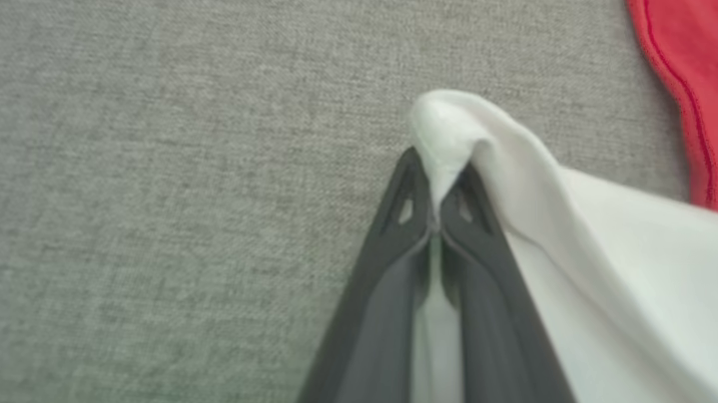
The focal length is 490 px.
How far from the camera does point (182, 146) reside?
4.23 inches

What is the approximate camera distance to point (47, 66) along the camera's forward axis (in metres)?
0.115

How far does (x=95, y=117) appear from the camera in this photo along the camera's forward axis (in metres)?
0.110

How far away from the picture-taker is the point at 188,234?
0.328ft

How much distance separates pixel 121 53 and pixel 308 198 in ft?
0.194

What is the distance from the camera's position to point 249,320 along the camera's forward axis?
0.310 feet

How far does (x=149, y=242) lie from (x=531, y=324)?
0.072m

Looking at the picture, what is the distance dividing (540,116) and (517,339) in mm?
67

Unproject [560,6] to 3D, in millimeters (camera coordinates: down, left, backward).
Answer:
(-58, -60, -132)

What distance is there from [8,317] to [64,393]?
0.017 meters

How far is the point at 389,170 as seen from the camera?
0.107m

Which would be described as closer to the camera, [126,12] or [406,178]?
[406,178]

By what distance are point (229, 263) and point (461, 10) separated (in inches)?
3.53

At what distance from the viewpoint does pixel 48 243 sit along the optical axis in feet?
0.323

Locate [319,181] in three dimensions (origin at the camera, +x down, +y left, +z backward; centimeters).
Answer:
(-0.5, 0.8, -10.5)

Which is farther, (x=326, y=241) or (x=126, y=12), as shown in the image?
(x=126, y=12)

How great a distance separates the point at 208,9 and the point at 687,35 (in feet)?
0.437

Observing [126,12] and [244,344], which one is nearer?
[244,344]

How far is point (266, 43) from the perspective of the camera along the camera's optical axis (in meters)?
0.120

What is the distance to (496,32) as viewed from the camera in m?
0.126

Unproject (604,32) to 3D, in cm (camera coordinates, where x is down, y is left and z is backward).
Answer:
(-4.9, -7.1, -12.9)
